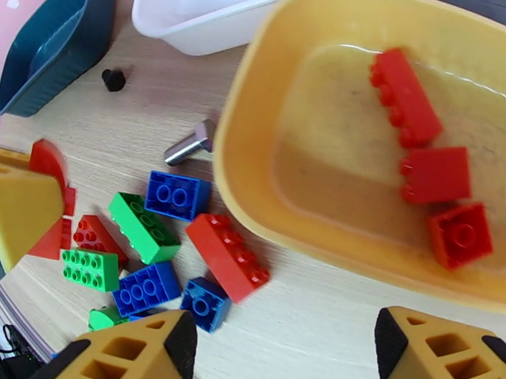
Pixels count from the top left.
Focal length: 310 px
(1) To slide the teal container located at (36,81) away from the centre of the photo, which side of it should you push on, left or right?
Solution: right
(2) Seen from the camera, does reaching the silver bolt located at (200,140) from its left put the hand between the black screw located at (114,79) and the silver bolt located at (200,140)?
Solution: yes
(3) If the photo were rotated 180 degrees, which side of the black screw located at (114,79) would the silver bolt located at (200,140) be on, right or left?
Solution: left
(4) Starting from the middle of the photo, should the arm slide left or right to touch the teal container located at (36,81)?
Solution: left
